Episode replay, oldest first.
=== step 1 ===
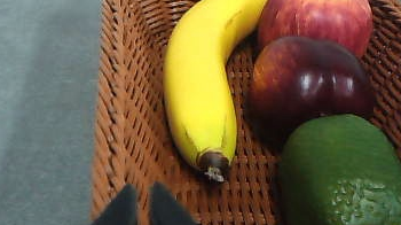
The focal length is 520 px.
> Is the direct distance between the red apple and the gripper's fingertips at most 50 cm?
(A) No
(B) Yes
(B)
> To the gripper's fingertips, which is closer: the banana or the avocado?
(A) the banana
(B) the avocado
(B)
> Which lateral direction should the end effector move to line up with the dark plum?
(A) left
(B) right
(B)
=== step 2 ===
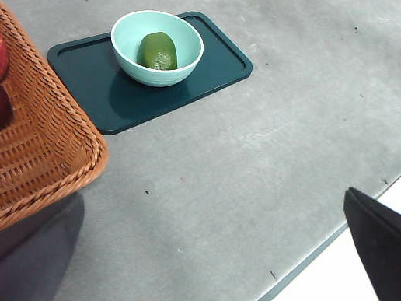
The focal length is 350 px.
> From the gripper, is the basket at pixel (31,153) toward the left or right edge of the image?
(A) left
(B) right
(A)
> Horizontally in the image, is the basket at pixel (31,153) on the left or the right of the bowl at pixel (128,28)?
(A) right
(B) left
(B)
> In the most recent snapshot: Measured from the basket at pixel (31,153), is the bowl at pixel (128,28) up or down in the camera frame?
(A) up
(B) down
(A)
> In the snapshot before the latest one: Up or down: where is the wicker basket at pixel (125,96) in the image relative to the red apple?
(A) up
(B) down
(B)
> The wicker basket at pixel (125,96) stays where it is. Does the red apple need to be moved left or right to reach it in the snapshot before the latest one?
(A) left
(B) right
(A)
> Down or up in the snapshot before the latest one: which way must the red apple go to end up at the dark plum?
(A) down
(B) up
(A)
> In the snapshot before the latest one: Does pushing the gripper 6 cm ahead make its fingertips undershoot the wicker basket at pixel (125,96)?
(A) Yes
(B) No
(A)
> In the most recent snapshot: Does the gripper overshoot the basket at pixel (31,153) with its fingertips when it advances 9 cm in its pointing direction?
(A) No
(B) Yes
(A)
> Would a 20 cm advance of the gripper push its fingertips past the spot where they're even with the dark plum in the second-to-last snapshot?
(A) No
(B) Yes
(B)
